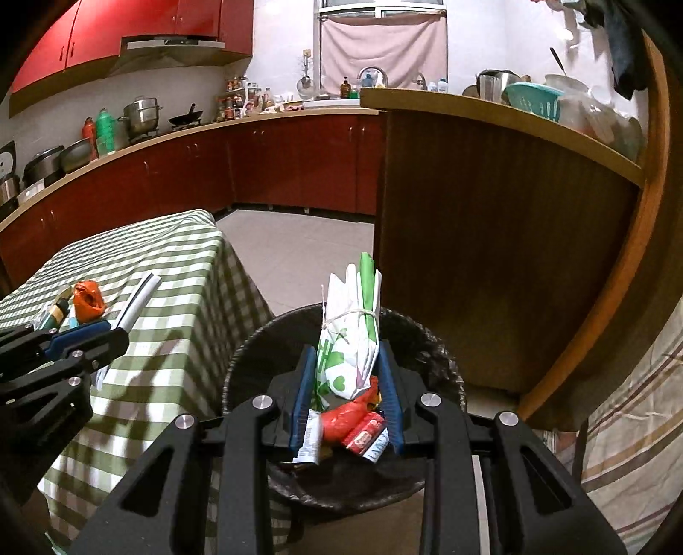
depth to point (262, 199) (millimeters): 1900
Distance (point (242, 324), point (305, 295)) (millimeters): 791
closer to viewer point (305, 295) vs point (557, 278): point (557, 278)
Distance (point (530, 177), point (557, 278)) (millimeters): 226
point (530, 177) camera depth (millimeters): 348
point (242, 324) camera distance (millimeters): 393
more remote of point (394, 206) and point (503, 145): point (394, 206)
